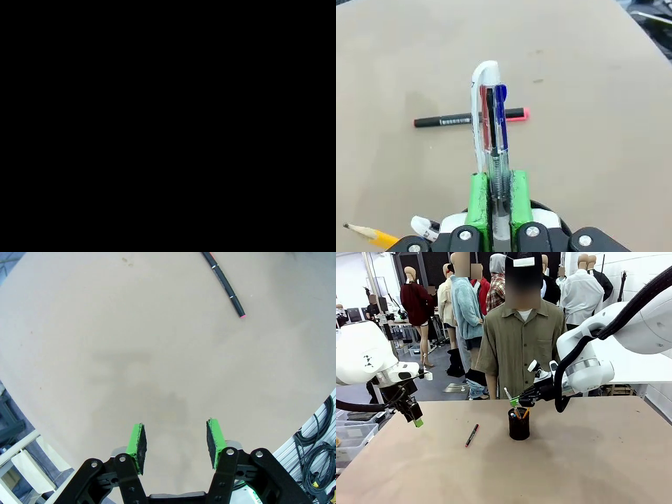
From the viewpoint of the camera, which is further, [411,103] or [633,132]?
[411,103]

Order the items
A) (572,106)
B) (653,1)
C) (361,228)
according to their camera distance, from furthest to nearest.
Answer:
(653,1), (572,106), (361,228)

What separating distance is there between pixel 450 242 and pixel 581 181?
22.4 cm

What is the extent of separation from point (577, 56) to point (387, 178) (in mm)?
280

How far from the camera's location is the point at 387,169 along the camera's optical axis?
0.325 meters

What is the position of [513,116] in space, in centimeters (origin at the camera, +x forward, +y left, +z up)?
(34.9, -1.1, 1.1)

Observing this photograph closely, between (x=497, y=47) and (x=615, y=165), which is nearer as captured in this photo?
(x=615, y=165)

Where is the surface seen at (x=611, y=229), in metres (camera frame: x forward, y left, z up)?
(0.265, -0.097, -0.093)

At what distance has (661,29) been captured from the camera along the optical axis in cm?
159.8

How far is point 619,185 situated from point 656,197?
4.0cm

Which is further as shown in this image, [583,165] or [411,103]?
[411,103]

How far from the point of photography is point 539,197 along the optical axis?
0.292 m

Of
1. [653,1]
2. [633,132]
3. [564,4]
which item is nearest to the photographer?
[633,132]

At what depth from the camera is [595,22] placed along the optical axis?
17.85 inches

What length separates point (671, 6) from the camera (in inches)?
64.63

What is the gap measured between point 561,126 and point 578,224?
0.112m

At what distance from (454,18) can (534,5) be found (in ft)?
0.438

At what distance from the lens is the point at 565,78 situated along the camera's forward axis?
386 mm

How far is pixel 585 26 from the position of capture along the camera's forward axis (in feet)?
1.470

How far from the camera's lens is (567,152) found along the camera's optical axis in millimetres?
320

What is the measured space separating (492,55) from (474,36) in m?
0.058

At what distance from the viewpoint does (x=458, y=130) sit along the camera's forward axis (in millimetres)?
349

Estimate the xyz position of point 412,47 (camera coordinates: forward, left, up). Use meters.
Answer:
(0.456, 0.138, 0.119)
